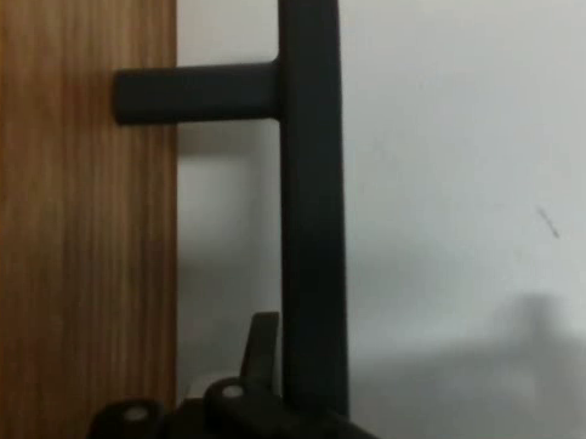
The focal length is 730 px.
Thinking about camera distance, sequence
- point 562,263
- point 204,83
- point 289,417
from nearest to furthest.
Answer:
point 289,417, point 204,83, point 562,263

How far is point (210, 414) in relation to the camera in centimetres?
13.3

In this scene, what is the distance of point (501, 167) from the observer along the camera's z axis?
223 mm

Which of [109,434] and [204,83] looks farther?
[204,83]

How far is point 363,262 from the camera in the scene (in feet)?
0.738

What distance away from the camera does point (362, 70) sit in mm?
235

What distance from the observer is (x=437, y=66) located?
0.231m

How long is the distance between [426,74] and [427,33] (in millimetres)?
13

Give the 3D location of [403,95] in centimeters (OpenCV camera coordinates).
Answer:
(3.5, -3.9, 23.1)

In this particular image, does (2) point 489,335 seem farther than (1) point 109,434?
Yes

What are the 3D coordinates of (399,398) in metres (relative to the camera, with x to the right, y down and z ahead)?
(0.032, 0.053, 0.216)

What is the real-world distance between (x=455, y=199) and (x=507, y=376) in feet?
0.180

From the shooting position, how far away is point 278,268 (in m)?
0.229

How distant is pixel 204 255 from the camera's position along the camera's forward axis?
234mm

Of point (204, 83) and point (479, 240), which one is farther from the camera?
point (479, 240)

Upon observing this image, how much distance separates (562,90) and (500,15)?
0.031 metres

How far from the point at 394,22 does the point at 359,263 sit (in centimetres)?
7.8

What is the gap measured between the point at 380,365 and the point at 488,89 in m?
0.092

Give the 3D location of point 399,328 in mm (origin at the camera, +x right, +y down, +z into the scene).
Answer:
(32, 33, 220)

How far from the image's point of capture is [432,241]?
8.76 inches

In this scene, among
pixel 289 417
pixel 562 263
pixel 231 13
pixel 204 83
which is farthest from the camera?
pixel 231 13

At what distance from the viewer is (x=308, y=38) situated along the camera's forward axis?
16.5 cm
